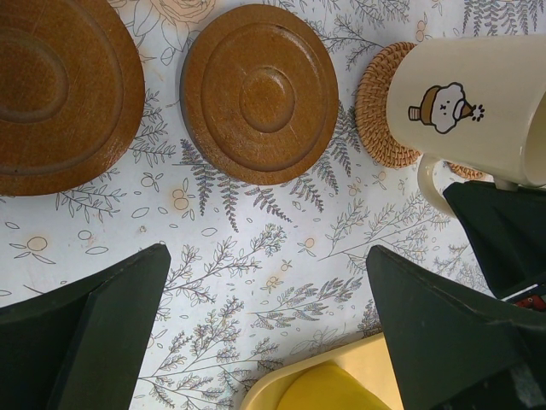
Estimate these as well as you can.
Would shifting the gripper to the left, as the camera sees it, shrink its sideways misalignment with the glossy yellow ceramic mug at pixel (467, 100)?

no

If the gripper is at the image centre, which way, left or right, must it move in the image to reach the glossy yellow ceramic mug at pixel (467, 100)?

right

